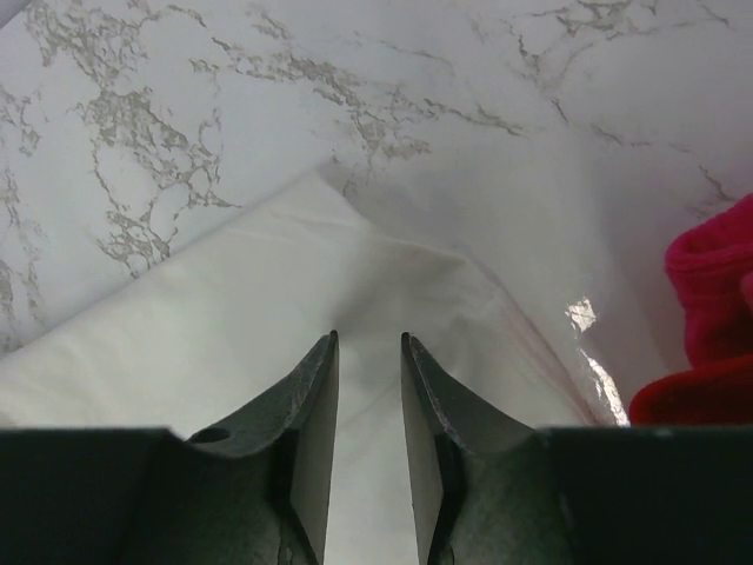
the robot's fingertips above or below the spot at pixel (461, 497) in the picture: above
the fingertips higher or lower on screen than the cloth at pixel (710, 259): lower
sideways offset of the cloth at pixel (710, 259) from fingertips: right: 76 millimeters
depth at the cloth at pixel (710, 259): 101 millimeters
